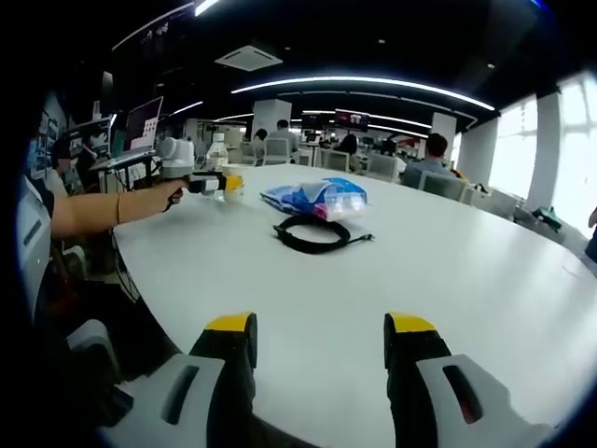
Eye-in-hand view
### Any idea how far the point at (370, 382) is from the point at (261, 158) in meters?
3.95m

### Any idea how far the point at (206, 308) is from the point at (321, 318) in meters?
0.12m

### Any idea how far the point at (303, 102) is from the point at (297, 64) in meters?
2.12m

